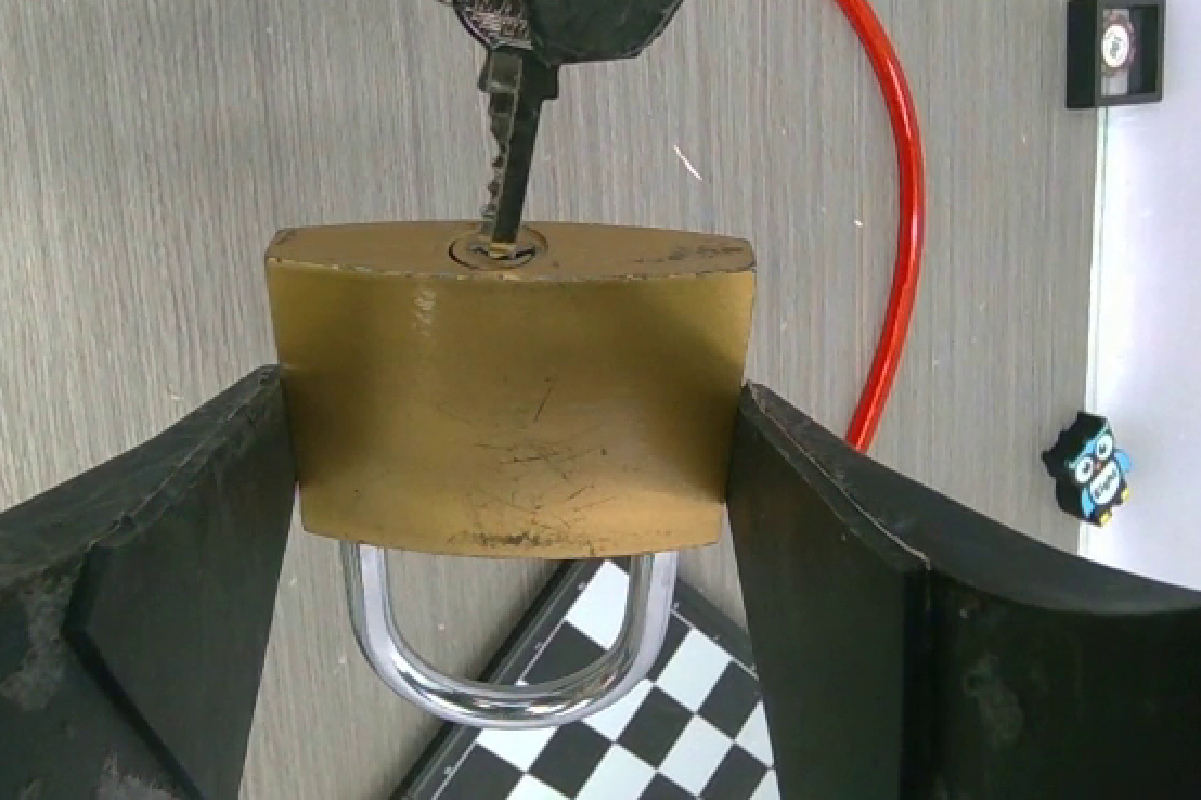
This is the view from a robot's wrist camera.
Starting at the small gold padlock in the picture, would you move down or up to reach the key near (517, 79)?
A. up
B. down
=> A. up
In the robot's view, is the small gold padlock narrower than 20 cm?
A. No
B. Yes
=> B. Yes
